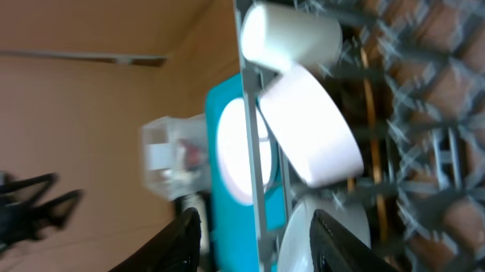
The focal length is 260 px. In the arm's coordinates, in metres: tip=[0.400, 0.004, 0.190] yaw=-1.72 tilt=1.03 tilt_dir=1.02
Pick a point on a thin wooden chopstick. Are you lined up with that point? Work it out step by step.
Thin wooden chopstick: pixel (373, 144)
Going straight down, the gripper lands at: (461, 162)
Error right in the picture ≈ -0.069 m
Error up in the picture ≈ 0.006 m
Picture right, in the arm's axes = (cos(yaw), sin(yaw)) = (cos(-1.72), sin(-1.72)) = (-0.149, -0.989)
Picture up, in the arm's axes = (-sin(yaw), cos(yaw)) = (0.989, -0.149)
Move = error right · picture right + error up · picture up = -0.069 · (-0.149, -0.989) + 0.006 · (0.989, -0.149) = (0.016, 0.067) m
Goal = tip + move = (0.400, 0.004) + (0.016, 0.067) = (0.416, 0.071) m
Distance to move = √(0.016² + 0.067²) = 0.069 m
Lined up (within 0.02 m)? 0.069 ≥ 0.02, so no
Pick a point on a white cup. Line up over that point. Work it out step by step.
White cup: pixel (289, 36)
Going straight down, the gripper lands at: (461, 162)
Error right in the picture ≈ -0.117 m
Error up in the picture ≈ 0.108 m
Picture right, in the arm's axes = (cos(yaw), sin(yaw)) = (cos(-1.72), sin(-1.72)) = (-0.149, -0.989)
Picture up, in the arm's axes = (-sin(yaw), cos(yaw)) = (0.989, -0.149)
Move = error right · picture right + error up · picture up = -0.117 · (-0.149, -0.989) + 0.108 · (0.989, -0.149) = (0.124, 0.100) m
Goal = tip + move = (0.400, 0.004) + (0.124, 0.100) = (0.524, 0.104) m
Distance to move = √(0.124² + 0.100²) = 0.159 m
Lined up before the move (within 0.02 m)? 0.159 ≥ 0.02, so no
